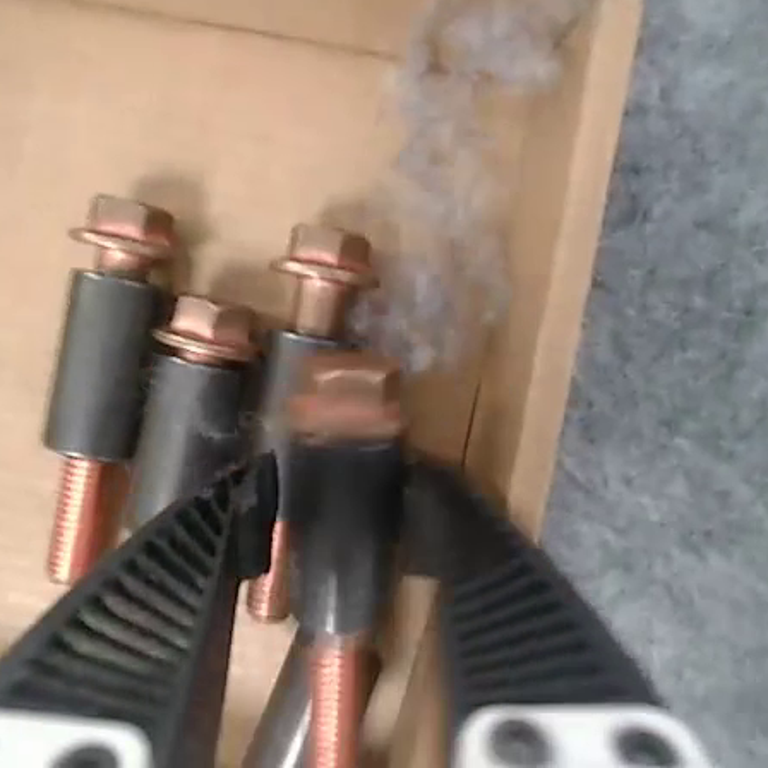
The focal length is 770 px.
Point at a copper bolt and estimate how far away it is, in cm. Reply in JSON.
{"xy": [328, 261], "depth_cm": 14.5}
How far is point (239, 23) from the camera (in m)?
0.160
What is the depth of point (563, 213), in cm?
12.1
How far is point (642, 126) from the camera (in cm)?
15.7
